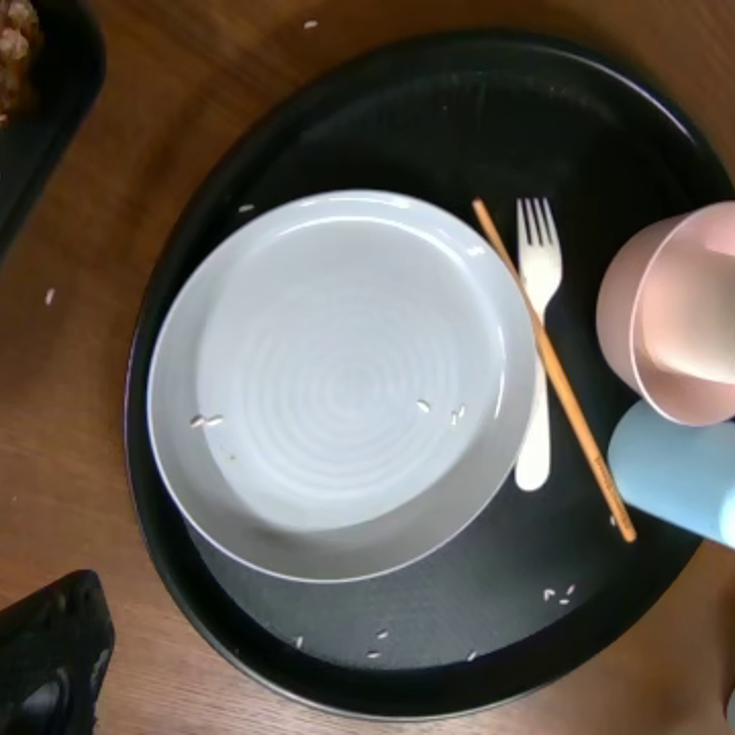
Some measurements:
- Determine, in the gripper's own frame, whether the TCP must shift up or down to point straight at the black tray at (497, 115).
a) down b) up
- b
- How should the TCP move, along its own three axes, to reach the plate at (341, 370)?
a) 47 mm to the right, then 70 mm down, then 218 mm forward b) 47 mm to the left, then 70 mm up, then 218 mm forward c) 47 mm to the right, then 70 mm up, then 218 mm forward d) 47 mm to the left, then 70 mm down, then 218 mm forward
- d
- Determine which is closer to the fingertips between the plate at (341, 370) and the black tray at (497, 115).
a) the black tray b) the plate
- b
